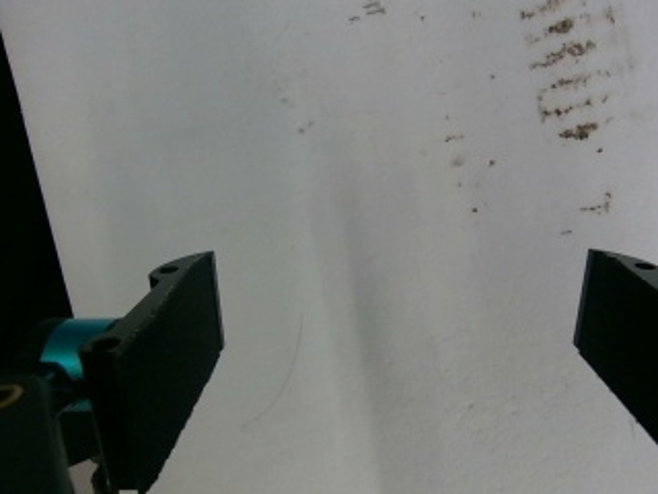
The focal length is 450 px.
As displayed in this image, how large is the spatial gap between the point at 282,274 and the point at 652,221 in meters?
0.163

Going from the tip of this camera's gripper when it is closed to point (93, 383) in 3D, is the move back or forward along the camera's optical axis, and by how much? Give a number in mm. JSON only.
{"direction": "back", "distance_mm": 47}

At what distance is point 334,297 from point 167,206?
3.31 inches

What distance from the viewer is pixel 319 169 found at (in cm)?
19.5

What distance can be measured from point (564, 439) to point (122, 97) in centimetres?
24.8

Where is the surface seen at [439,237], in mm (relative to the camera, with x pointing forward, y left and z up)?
(193, -48, 4)

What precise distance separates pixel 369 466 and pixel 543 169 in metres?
0.153

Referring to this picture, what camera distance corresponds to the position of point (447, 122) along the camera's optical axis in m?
0.190

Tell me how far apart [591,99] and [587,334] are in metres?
0.131

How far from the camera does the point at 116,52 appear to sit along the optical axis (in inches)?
7.84

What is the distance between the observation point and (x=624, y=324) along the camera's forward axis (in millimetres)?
85

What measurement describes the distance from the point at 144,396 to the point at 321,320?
0.429ft

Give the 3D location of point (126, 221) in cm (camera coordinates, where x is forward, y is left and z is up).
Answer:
(20.3, 9.0, 1.1)

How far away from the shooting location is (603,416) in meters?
0.192

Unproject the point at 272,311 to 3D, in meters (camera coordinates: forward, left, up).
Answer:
(0.200, 0.025, -0.029)

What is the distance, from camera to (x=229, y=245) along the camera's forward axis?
20.0cm

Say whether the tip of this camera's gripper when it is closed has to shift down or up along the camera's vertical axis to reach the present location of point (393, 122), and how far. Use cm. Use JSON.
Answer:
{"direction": "up", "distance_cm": 6.2}

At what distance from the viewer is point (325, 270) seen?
19.7 centimetres

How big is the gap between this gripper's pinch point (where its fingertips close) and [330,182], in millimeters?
92

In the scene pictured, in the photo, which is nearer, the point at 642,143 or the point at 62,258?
the point at 642,143

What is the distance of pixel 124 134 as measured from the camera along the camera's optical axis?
0.659 feet

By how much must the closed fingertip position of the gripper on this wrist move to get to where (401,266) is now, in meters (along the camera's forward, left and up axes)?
(0.083, -0.018, 0.000)

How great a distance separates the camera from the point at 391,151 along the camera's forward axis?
0.193 metres
